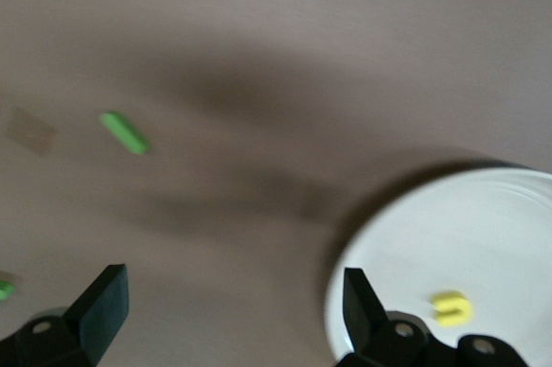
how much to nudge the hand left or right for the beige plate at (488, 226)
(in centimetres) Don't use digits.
Right sixteen centimetres.
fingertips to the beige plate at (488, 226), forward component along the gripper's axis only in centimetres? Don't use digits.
Eight centimetres.
